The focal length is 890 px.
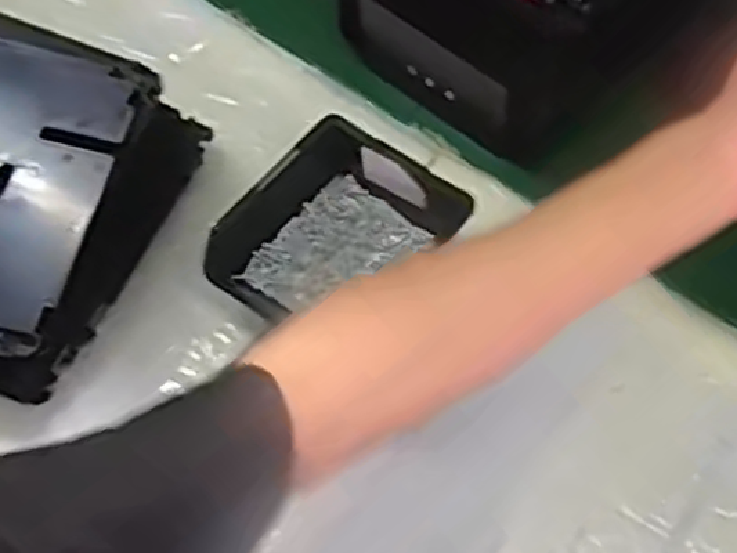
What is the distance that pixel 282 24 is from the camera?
51.95 inches

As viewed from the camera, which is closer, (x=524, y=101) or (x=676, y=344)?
(x=676, y=344)

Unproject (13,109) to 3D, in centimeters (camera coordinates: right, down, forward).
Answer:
(-20.3, -9.5, 55.9)

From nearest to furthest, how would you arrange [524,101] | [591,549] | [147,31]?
[591,549] < [524,101] < [147,31]

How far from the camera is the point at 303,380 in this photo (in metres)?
0.386

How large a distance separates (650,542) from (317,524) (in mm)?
196

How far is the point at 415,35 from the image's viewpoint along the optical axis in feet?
2.165

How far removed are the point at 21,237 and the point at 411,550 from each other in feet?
0.930

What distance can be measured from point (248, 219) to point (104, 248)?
8.5cm

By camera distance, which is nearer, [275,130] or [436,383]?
[436,383]

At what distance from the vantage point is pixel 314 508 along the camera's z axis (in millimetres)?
515

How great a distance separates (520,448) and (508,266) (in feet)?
0.563

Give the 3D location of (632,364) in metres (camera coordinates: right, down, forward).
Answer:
(0.169, 0.056, 0.546)

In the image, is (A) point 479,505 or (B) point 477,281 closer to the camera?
(B) point 477,281

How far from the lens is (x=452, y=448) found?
0.525m

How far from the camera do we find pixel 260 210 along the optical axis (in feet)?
1.890

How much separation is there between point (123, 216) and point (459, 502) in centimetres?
26.4

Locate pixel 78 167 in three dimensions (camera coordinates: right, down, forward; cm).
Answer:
(-16.5, -6.2, 55.1)

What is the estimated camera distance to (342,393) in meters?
0.387

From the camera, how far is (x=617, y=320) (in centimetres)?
55.1

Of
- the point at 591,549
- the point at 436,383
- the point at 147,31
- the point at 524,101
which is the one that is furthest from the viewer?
the point at 147,31

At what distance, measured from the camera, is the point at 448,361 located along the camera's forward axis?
0.390 metres

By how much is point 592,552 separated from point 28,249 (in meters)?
0.366
